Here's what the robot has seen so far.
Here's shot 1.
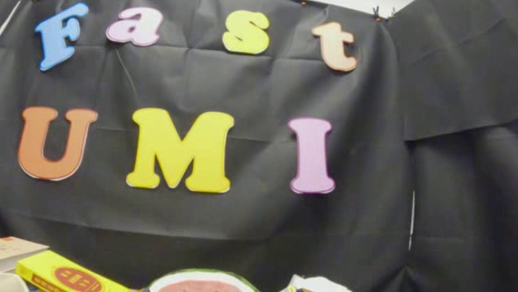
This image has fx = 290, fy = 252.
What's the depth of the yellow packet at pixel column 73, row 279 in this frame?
53.1 cm
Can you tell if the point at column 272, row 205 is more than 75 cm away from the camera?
Yes
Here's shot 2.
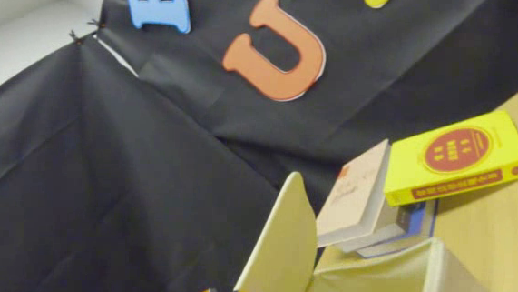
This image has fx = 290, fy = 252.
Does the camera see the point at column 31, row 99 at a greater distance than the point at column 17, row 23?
No
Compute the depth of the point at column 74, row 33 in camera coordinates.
108.3 cm
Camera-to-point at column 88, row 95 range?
99.6 cm
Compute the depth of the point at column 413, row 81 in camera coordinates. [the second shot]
69.1 cm
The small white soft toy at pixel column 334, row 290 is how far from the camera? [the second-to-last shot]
61.3 cm
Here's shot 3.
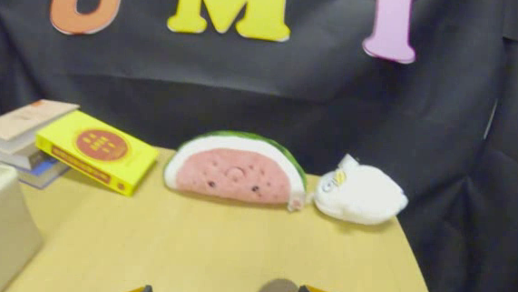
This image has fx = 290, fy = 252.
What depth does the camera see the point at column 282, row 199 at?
61.0 cm
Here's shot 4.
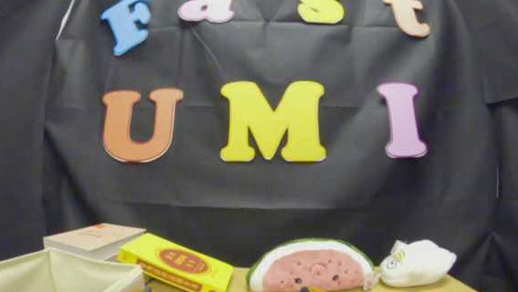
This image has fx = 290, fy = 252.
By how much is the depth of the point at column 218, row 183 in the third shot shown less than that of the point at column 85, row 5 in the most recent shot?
43.6 cm
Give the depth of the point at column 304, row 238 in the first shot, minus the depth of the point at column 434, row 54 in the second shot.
35.2 cm
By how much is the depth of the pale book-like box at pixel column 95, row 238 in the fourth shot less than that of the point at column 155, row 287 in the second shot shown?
22.3 cm
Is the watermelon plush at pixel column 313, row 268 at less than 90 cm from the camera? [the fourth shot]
Yes
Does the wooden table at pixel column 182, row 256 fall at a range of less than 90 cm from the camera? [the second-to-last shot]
Yes
